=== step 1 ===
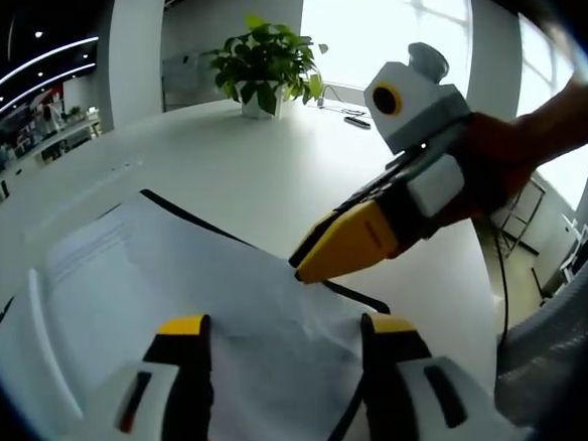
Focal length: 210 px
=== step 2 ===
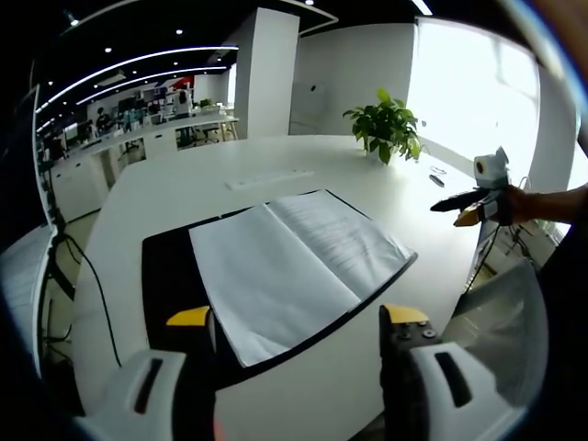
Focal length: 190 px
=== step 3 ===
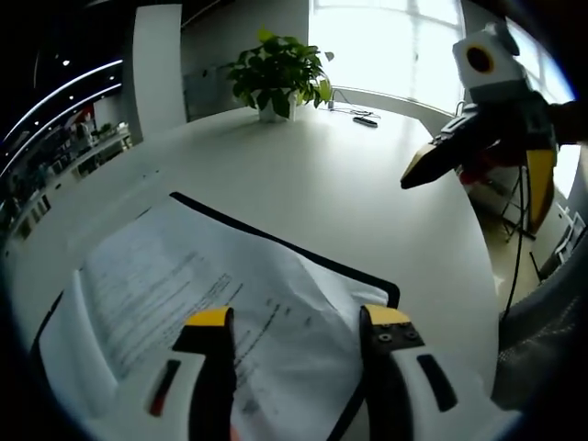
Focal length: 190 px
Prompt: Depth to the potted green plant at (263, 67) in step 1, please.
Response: Relative to the camera, the potted green plant at (263, 67) in step 1 sits at a depth of 48.7 centimetres.

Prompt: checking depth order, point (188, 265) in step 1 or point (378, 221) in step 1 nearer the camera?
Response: Depth-wise, of point (188, 265) in step 1 and point (378, 221) in step 1, the nearer is point (378, 221) in step 1.

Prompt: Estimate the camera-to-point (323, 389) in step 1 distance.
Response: The z-distance from the camera to point (323, 389) in step 1 is 8.6 centimetres.

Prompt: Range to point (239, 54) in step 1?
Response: Looking through the camera, point (239, 54) in step 1 is about 48.4 centimetres away.

